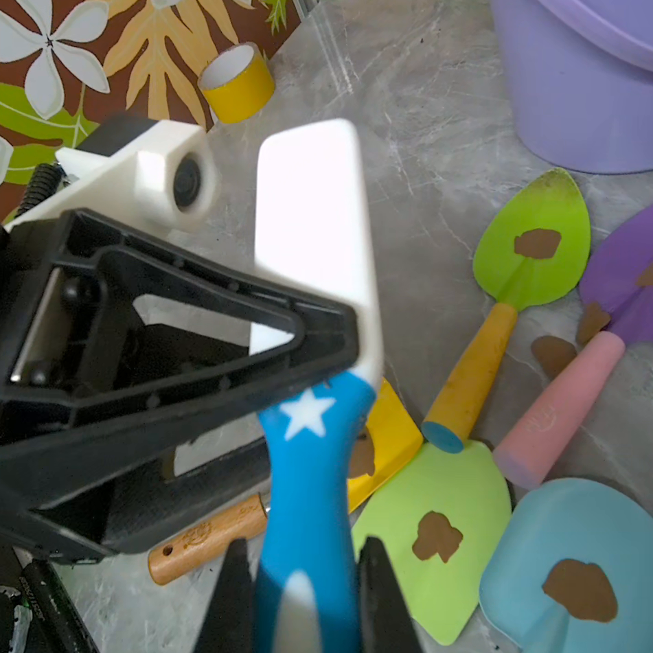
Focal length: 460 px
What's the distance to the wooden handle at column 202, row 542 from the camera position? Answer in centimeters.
Roughly 29.5 cm
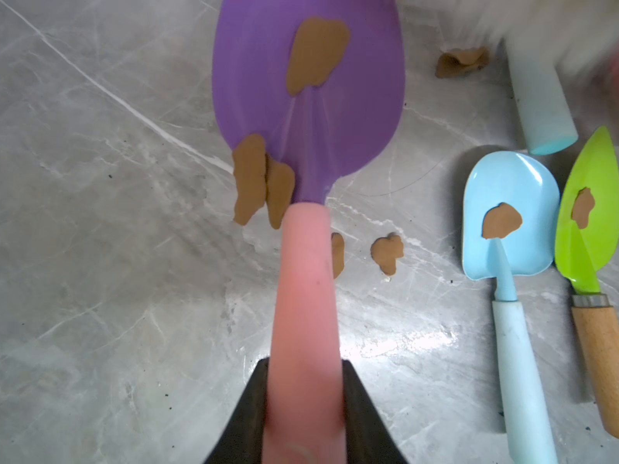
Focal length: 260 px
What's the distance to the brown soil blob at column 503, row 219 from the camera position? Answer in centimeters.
Roughly 19.3 cm
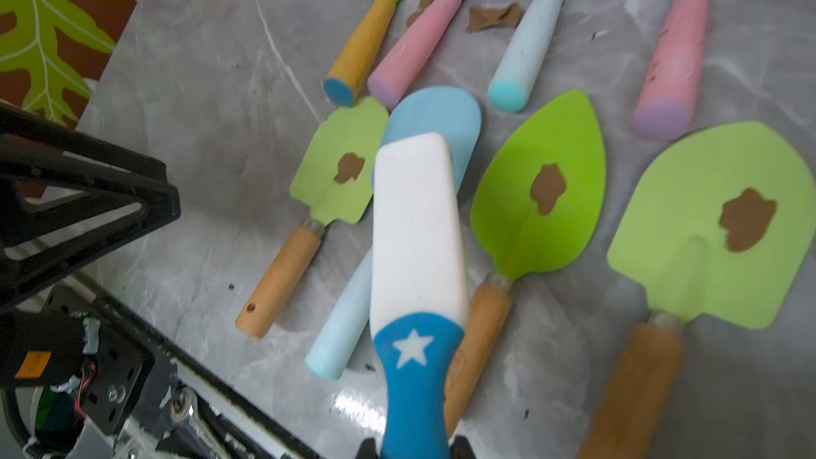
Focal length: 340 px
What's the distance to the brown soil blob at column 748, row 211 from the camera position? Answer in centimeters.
Roughly 16.9 cm
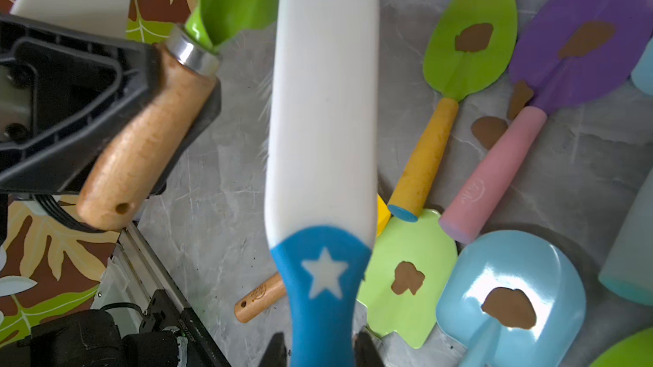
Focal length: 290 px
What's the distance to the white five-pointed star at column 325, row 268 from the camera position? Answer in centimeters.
Roughly 8.0 cm
